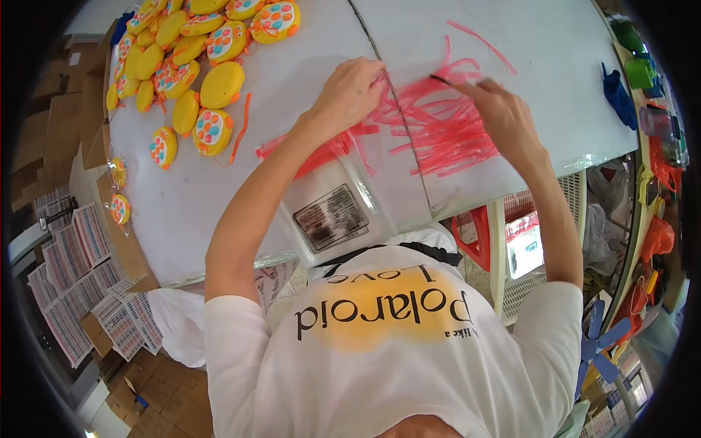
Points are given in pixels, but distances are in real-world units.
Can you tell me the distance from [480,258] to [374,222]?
0.562m

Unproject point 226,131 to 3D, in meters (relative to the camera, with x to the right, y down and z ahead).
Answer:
(-0.209, -0.152, 0.312)

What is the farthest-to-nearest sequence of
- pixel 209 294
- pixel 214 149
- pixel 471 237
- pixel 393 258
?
pixel 471 237, pixel 214 149, pixel 393 258, pixel 209 294

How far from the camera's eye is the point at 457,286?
0.673ft

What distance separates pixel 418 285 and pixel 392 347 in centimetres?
6.7

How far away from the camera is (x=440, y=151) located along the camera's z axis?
0.305 meters

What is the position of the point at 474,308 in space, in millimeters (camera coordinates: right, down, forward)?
(124, 88, 194)

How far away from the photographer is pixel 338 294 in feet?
0.702

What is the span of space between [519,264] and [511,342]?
51.0cm

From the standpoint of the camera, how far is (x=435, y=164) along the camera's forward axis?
31.3cm

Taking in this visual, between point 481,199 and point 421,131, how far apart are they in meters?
0.147

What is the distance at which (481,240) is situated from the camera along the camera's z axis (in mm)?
640

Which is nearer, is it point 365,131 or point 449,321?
point 449,321

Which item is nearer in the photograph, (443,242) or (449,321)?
(449,321)

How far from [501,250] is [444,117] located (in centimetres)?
34.6

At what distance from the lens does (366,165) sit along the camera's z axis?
30.2cm

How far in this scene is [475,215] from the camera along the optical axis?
61.6 centimetres

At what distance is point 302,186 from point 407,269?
23.3 cm

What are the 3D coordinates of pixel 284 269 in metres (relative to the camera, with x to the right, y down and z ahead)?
(-0.273, 0.192, 0.868)

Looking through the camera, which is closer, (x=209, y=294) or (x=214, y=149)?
(x=209, y=294)

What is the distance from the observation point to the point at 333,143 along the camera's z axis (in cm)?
30.0

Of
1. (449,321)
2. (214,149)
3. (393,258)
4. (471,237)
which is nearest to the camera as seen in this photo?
(449,321)

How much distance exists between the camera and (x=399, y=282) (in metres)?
0.217
